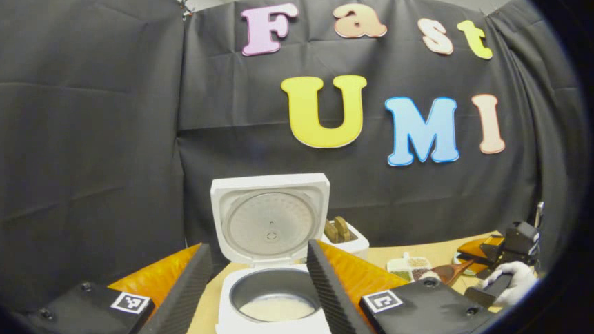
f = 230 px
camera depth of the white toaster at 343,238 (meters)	0.664
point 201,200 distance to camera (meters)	0.993
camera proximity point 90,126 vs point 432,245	point 90,126
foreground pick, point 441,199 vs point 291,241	point 291,241
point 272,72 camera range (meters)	0.906
